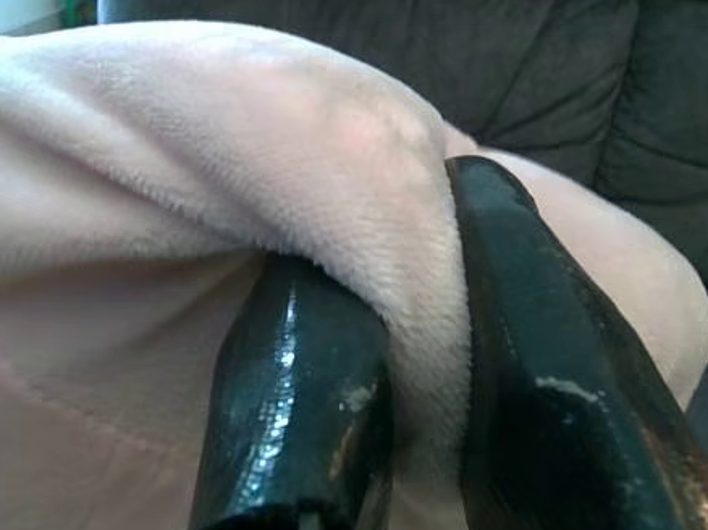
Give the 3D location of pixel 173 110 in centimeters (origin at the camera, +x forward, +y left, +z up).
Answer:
(6.9, 2.0, 1.7)

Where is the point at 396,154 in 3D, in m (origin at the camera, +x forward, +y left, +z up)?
(0.069, -0.005, 0.012)

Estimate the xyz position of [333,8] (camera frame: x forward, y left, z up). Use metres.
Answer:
(0.747, 0.024, 0.308)

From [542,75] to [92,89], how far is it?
74.3 centimetres

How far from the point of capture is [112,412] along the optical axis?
0.091 meters

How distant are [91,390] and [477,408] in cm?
5.5

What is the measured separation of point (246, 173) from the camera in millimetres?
65

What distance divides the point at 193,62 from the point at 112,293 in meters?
0.032

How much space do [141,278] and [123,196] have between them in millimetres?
12

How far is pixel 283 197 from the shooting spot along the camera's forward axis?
0.063 meters

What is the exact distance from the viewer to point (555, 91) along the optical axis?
75.0cm

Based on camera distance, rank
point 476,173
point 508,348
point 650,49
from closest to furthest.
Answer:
point 508,348 < point 476,173 < point 650,49

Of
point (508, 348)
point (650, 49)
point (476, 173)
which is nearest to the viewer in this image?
point (508, 348)

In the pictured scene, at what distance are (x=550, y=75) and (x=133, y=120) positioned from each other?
29.46 inches

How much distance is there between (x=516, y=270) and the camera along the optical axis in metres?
0.063

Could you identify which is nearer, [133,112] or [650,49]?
[133,112]

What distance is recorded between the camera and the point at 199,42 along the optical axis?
0.243 ft

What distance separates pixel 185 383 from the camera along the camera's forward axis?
0.285 ft

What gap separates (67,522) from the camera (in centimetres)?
10.0

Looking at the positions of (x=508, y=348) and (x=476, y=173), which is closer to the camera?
(x=508, y=348)

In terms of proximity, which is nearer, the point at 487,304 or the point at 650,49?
the point at 487,304

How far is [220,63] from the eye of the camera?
0.233 feet

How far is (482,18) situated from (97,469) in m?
0.738
